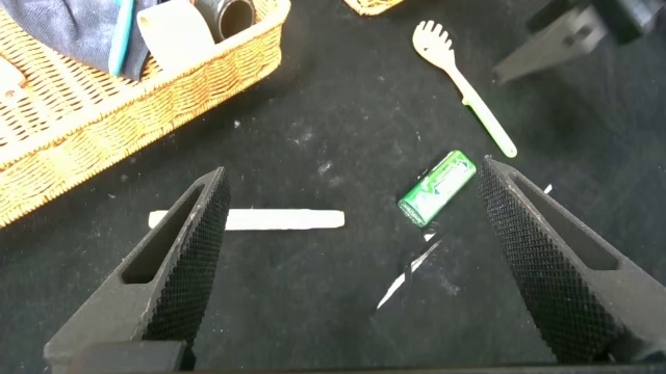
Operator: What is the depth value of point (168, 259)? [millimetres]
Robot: 77 mm or so.
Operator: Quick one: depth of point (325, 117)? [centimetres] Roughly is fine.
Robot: Somewhere near 33 cm.
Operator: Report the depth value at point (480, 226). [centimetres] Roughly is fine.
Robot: Looks like 32 cm.
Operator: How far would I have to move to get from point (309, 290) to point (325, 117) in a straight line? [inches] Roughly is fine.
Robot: Looks like 6 in.
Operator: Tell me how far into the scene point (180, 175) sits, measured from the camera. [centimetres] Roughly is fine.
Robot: 28 cm from the camera.
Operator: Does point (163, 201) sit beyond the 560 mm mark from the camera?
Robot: no
